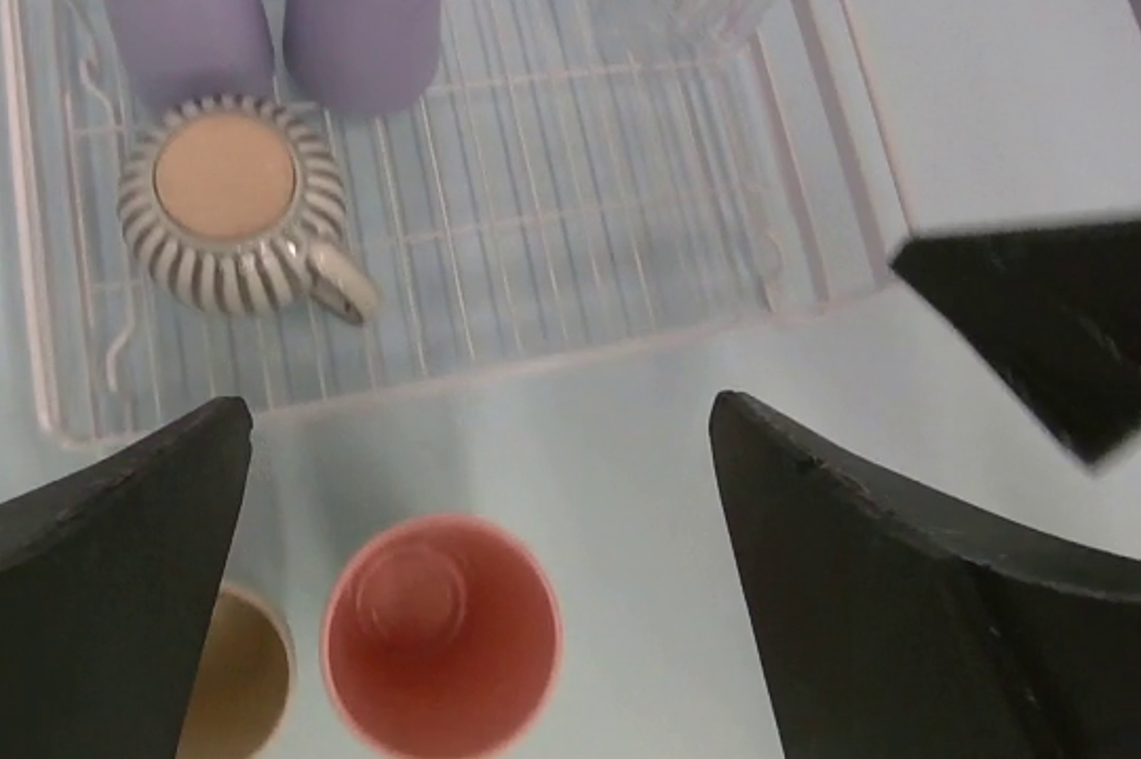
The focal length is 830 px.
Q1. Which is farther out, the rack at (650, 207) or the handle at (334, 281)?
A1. Comparing the rack at (650, 207) with the handle at (334, 281), the object at greater depth is the rack.

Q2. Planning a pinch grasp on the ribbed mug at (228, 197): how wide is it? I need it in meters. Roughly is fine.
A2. The width across the ribbed mug at (228, 197) works out to 0.10 meters.

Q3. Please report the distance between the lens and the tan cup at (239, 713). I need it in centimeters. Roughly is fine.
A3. The camera is separated from the tan cup at (239, 713) by 38 centimeters.

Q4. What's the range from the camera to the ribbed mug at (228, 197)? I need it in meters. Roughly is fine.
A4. From where the picture was taken, the ribbed mug at (228, 197) is about 0.35 meters away.

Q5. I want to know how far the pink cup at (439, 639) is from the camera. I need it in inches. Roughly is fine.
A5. The pink cup at (439, 639) has a depth from the camera of 16 inches.

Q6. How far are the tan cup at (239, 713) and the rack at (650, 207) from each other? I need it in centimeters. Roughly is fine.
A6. The rack at (650, 207) lies at a distance from the tan cup at (239, 713) of about 36 centimeters.

